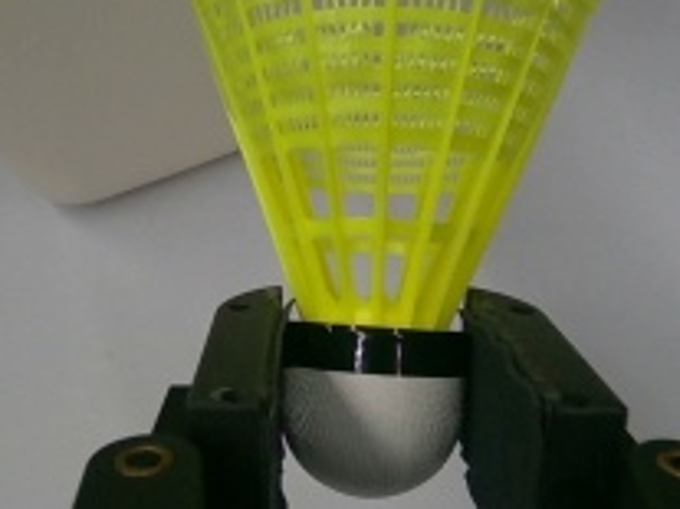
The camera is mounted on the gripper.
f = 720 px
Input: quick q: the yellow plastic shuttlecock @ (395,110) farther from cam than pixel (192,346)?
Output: no
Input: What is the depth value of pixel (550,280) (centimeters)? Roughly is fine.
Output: about 27 cm
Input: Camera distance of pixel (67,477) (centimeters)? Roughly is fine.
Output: about 25 cm
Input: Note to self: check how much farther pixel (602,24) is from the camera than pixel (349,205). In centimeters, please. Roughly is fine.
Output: about 25 cm
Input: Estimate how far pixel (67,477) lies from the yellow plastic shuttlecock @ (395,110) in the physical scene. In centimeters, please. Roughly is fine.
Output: about 22 cm
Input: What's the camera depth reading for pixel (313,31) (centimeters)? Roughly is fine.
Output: about 7 cm
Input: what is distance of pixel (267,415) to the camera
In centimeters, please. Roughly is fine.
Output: about 7 cm
